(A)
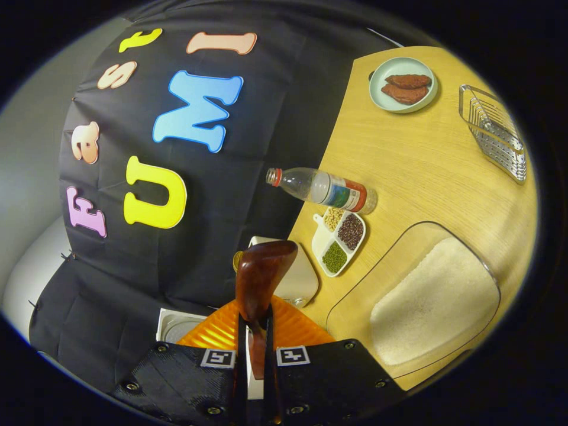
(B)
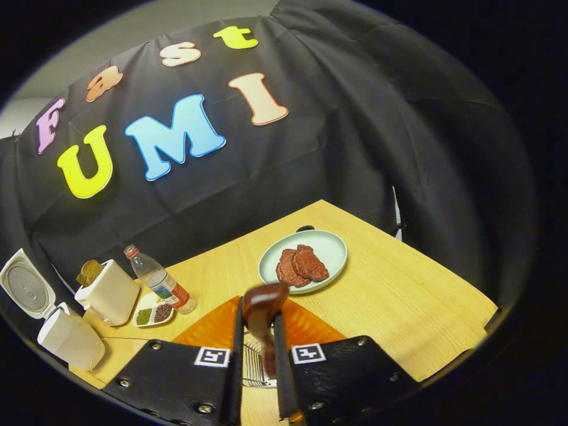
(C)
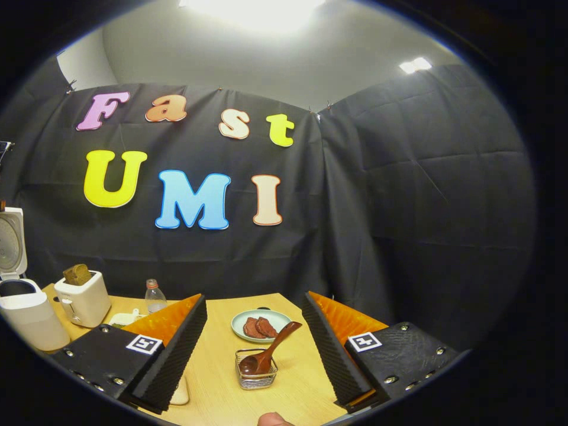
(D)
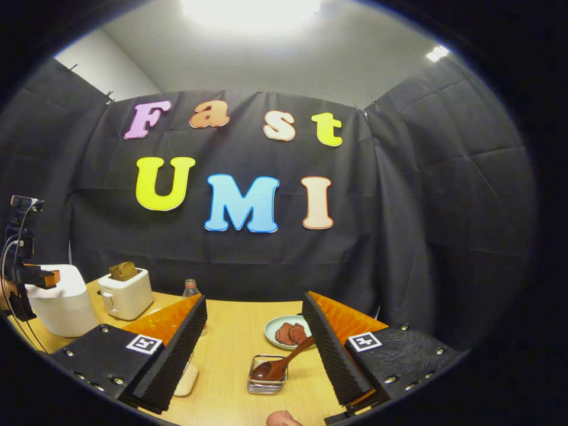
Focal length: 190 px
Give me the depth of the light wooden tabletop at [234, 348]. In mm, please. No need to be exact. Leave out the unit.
397

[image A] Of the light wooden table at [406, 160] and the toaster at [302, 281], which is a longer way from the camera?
toaster

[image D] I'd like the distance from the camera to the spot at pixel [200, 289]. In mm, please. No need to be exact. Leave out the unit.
801

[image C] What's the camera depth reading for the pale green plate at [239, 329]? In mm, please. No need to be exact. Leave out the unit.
479

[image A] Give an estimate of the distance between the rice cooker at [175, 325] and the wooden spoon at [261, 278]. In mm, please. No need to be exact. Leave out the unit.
504

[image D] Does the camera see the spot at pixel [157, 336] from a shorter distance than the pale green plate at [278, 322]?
yes

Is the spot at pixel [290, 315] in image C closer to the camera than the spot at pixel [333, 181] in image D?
yes

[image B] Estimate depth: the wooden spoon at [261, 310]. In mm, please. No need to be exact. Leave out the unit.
99

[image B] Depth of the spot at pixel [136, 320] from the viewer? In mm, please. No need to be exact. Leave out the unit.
318

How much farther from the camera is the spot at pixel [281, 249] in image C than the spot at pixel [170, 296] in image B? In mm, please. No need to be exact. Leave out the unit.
664

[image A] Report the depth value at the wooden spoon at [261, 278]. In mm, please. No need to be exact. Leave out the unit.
91

